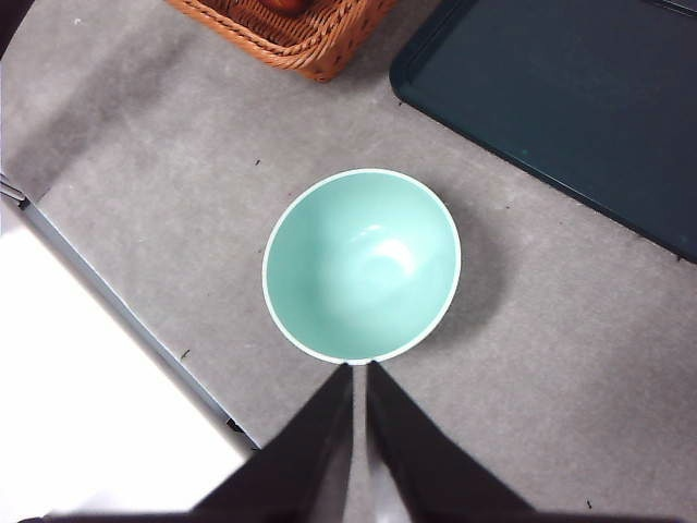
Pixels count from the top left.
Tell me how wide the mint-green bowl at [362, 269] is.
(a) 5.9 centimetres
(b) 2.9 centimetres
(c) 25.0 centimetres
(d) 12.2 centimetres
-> d
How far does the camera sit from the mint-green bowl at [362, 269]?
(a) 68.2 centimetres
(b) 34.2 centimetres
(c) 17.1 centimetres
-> b
